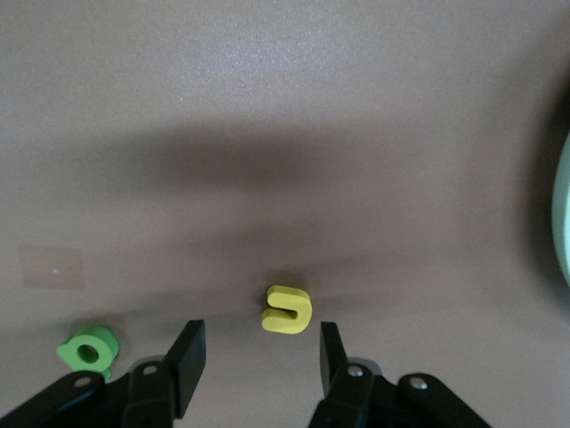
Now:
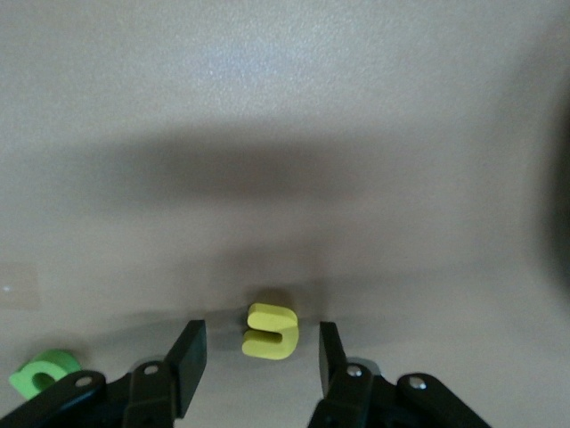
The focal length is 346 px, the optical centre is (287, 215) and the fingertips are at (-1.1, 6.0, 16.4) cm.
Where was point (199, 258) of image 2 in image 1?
[219, 242]
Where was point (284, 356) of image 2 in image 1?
[299, 330]
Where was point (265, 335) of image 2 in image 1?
[283, 312]
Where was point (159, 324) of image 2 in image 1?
[188, 303]
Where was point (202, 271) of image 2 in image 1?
[223, 255]
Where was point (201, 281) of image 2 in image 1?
[226, 265]
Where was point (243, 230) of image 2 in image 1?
[256, 216]
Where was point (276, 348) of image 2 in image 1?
[292, 323]
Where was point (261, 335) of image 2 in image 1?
[279, 312]
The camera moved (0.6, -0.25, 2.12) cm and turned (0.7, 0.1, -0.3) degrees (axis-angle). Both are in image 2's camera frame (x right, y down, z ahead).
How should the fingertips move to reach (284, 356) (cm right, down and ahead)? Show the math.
Same point in image 1: (299, 330)
Lens distortion: small
Corrected for the turn = (299, 330) rotated by (-0.7, -0.1, 0.3) degrees = (298, 335)
Parallax in y = 335 − 356 = -21 px
Pixels from centre = 335 − 215 = 120 px
Depth = (focal length × move down − pixels from centre × move ahead) ÷ parallax = (346 × (-0.25) − 120 × 2.12) ÷ (-21) = (-86.5 − 254.4) ÷ (-21) = -340.9 ÷ (-21) = 16.2 cm
Right of the camera = (x − centre x) × depth ÷ focal length = (284 − 287) × 16.2 ÷ 346 = -0.1 cm
Down from the camera = (y − centre y) × depth ÷ focal length = (356 − 215) × 16.2 ÷ 346 = 6.6 cm
Offset = (right, down, depth) − fingertips = (-0.1, 6.6, 16.2) − (-1.1, 6.0, 16.4) = (1.0, 0.6, -0.2) cm
Between the fingers? yes
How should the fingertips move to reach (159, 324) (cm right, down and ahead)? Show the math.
Same point in image 1: (188, 303)
Lens distortion: small
Corrected for the turn = (188, 303) rotated by (-0.7, -0.1, 0.3) degrees = (187, 307)
Parallax in x = 187 − 159 = 28 px
Pixels from centre = 187 − 287 = -100 px
Depth = (focal length × move right − pixels from centre × move ahead) ÷ parallax = (346 × 0.6 − (-100) × 2.12) ÷ 28 = (207.6 − (-212)) ÷ 28 = 419.6 ÷ 28 = 15.0 cm
Right of the camera = (x − centre x) × depth ÷ focal length = (159 − 287) × 15.0 ÷ 346 = -5.5 cm
Down from the camera = (y − centre y) × depth ÷ focal length = (324 − 215) × 15.0 ÷ 346 = 4.7 cm
Offset = (right, down, depth) − fingertips = (-5.5, 4.7, 15.0) − (-1.1, 6.0, 16.4) = (-4.4, -1.3, -1.4) cm
Between the fingers? maybe
